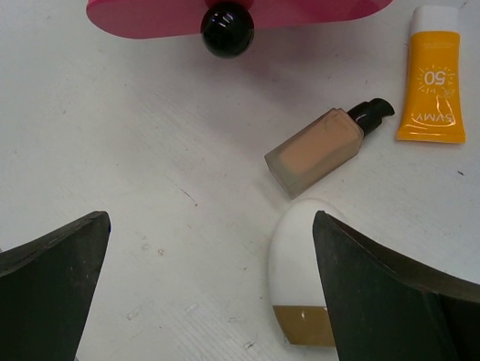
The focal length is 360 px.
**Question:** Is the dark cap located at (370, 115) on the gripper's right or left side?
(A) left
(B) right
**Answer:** B

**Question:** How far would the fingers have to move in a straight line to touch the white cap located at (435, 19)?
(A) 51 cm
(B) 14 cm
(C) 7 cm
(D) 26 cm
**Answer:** D

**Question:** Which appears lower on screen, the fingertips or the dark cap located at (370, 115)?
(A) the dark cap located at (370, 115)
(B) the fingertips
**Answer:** B

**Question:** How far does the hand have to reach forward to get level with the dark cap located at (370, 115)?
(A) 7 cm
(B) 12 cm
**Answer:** B

